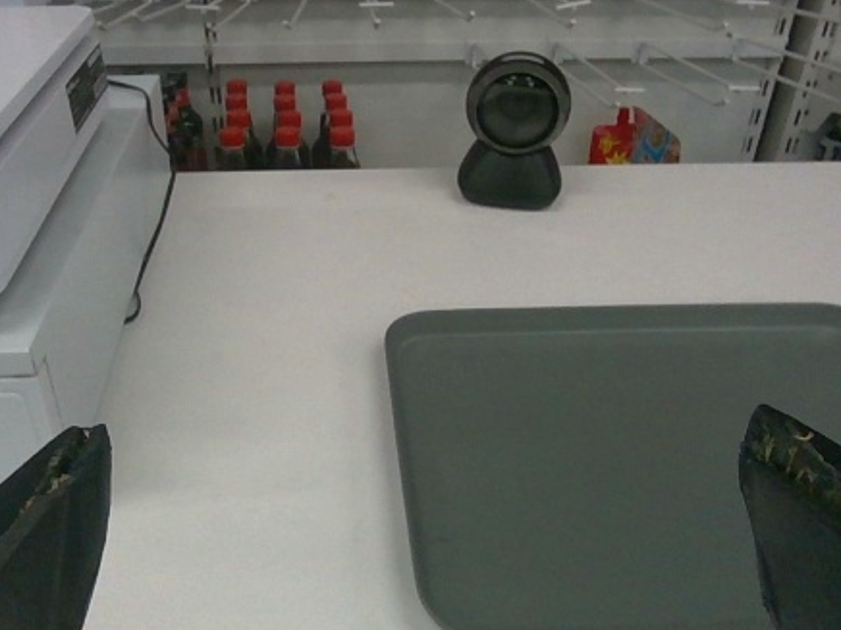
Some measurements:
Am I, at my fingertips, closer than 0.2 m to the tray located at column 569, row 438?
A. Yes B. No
B.
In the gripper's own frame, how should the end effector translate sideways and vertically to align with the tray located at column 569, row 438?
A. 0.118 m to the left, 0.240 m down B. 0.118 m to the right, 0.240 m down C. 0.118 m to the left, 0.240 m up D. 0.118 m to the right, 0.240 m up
B.
